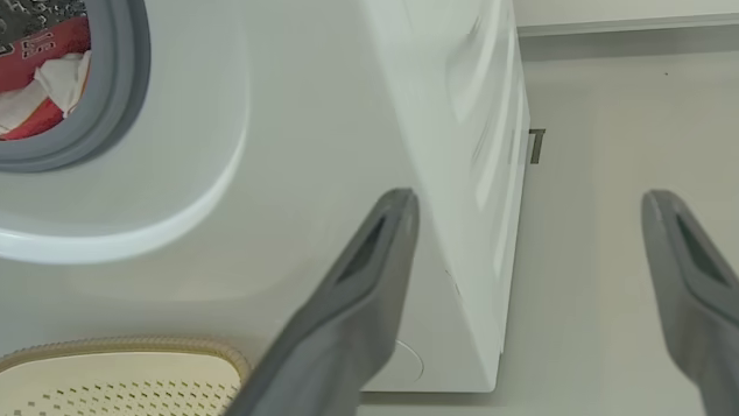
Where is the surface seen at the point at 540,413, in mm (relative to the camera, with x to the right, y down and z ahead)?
(158, 194, 524)

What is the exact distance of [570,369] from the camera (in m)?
0.548

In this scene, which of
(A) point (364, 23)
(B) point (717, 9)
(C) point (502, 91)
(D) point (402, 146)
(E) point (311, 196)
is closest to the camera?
(A) point (364, 23)

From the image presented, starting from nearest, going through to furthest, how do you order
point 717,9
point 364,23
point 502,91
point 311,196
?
1. point 364,23
2. point 311,196
3. point 502,91
4. point 717,9

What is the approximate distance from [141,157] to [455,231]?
222mm

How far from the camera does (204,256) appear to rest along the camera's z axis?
0.466 metres

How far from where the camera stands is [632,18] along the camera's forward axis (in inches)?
32.82

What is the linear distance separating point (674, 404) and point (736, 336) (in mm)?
501

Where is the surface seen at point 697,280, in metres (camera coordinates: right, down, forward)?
(0.052, 0.012, 0.084)

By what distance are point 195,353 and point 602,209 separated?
48.7cm

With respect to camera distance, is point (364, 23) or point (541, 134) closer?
point (364, 23)

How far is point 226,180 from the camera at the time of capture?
403mm

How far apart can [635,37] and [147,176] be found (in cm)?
87.7

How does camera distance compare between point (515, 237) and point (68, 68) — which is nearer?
point (68, 68)

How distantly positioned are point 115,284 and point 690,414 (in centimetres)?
50.6

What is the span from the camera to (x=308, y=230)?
417 mm

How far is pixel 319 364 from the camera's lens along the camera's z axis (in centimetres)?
7.9

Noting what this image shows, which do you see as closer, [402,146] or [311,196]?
[402,146]

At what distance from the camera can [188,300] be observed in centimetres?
51.3

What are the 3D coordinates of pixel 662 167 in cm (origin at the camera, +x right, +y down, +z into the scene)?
(39.6, -5.9, 71.8)

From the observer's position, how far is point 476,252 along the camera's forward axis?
48.2 cm

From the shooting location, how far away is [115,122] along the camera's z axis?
0.415m

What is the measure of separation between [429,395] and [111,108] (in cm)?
37.4
